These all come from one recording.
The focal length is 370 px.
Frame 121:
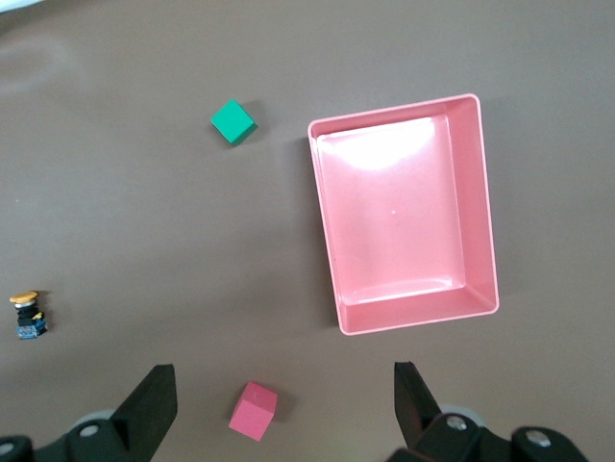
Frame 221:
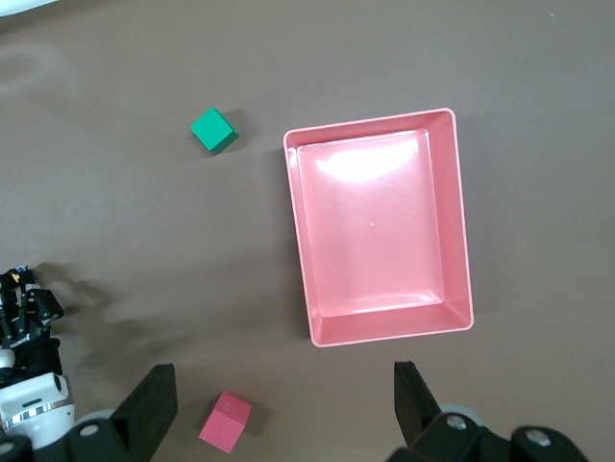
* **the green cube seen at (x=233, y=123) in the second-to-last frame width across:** 5.3 centimetres
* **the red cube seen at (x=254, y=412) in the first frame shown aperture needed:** 6.7 centimetres
